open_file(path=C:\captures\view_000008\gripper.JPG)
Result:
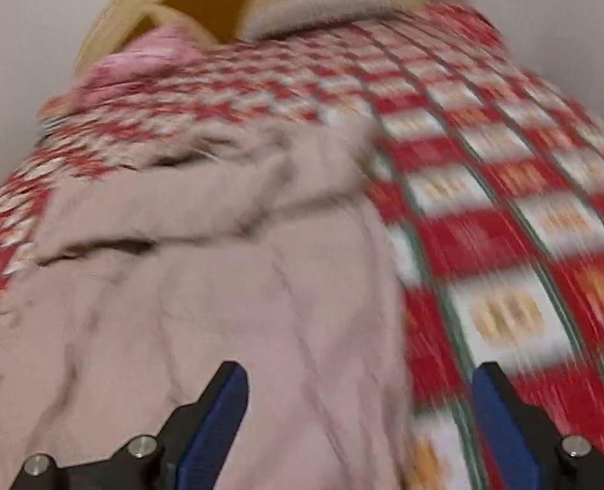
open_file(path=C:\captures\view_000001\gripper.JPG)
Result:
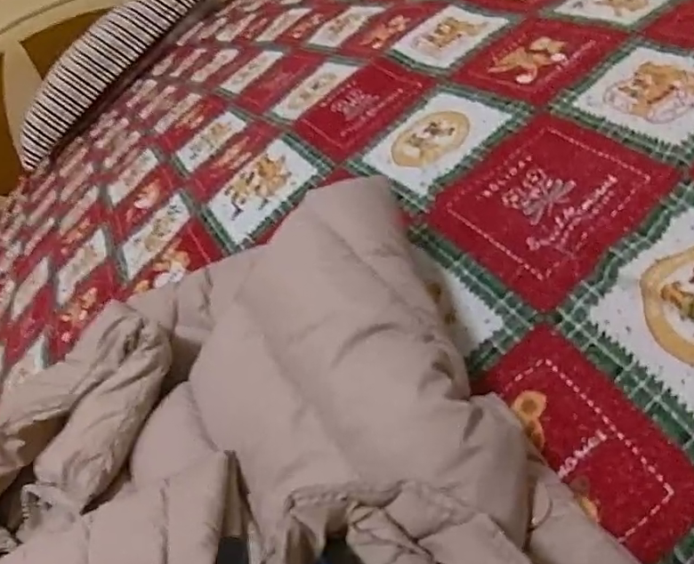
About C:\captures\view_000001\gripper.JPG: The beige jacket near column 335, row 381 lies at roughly 6.6 inches from the camera.
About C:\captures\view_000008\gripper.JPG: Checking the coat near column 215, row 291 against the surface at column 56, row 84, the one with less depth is the coat near column 215, row 291.
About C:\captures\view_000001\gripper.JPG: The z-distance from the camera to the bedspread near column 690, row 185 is 7.6 inches.
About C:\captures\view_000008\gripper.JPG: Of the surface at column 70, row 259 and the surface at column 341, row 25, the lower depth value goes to the surface at column 70, row 259.
